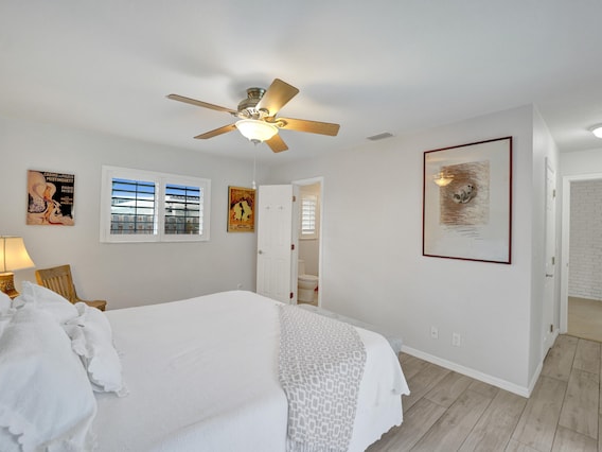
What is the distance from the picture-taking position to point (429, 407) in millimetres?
2263

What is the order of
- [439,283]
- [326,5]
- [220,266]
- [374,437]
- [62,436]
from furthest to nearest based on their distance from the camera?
[220,266]
[439,283]
[374,437]
[326,5]
[62,436]

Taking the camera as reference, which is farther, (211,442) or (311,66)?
(311,66)

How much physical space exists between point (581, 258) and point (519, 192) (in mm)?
4736

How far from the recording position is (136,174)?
385 centimetres

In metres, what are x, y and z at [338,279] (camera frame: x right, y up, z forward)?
(0.52, -0.73, 4.10)

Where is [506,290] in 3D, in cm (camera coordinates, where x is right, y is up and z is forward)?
(179, -56, 255)

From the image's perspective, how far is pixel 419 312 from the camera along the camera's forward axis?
318cm

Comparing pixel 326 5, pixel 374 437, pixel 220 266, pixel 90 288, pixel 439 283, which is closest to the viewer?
pixel 326 5

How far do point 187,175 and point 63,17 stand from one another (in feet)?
8.89

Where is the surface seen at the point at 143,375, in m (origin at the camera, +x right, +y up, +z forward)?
(-0.75, -0.71, 1.47)

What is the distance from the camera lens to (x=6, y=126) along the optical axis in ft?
10.3

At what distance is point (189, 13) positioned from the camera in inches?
60.0

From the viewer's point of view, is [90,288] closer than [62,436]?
No

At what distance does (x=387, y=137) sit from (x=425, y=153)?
51cm

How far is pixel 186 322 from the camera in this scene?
222 centimetres

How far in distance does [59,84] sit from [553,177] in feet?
16.0

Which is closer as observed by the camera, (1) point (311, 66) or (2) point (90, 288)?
(1) point (311, 66)

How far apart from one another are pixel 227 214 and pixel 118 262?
5.15 ft

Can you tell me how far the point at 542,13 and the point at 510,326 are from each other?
2.30 m

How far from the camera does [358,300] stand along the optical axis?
3.82 m

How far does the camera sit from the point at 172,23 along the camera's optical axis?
5.29 feet

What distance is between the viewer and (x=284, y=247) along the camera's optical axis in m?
4.60
